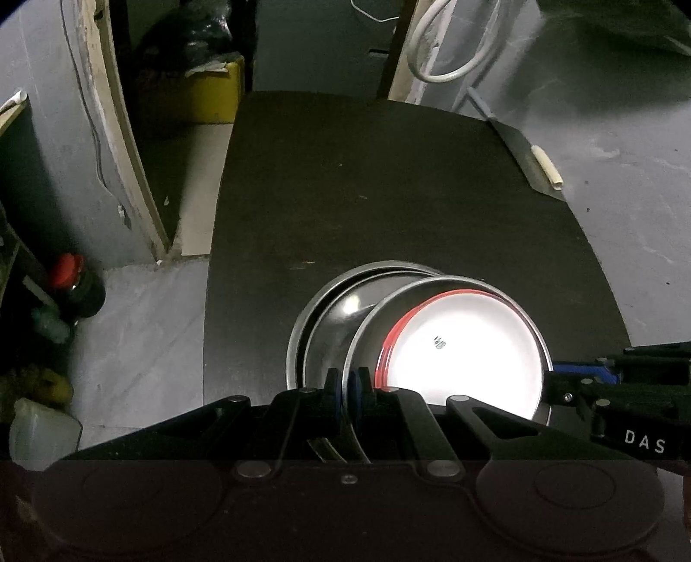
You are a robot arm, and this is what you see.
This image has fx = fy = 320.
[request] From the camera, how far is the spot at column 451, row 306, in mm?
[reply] That's 171 millimetres.
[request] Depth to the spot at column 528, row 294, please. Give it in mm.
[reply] Somewhere near 302 millimetres.
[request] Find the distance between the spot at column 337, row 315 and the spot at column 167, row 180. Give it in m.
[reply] Roughly 1.404 metres.
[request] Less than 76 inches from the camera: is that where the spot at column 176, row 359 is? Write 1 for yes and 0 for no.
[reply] 1
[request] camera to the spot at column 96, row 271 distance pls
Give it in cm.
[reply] 98.1 centimetres from the camera.
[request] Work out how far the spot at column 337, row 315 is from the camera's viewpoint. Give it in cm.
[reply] Somewhere near 21.8 centimetres.
